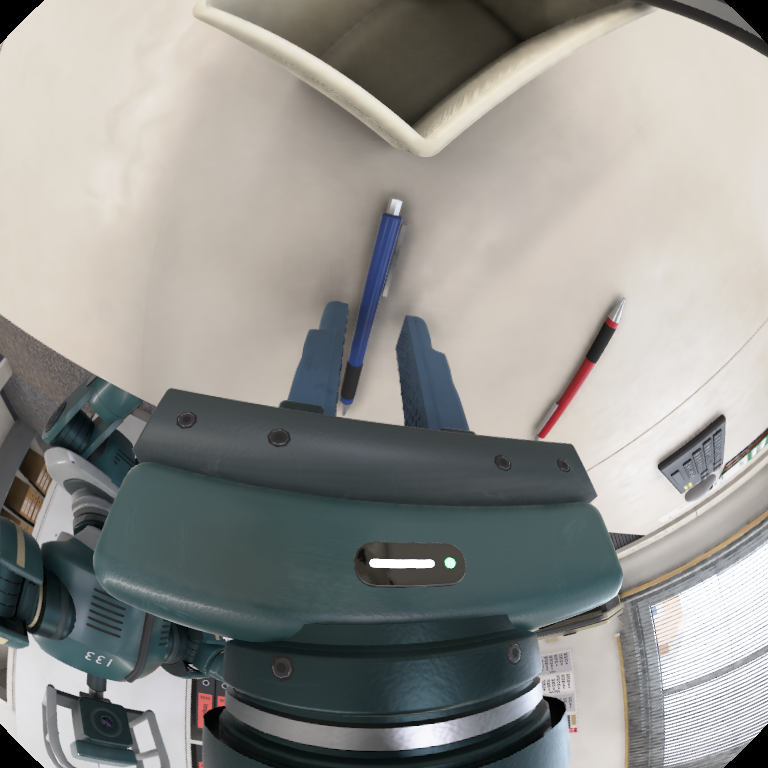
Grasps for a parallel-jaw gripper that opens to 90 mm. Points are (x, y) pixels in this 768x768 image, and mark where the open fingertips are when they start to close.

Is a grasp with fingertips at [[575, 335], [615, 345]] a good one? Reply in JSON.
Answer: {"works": true}

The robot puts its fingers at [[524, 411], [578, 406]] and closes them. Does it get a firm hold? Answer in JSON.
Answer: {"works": true}

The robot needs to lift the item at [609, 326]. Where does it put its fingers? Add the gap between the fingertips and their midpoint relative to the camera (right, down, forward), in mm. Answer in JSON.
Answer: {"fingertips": [[560, 376], [589, 379]], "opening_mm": 30, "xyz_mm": [138, -4, 193]}

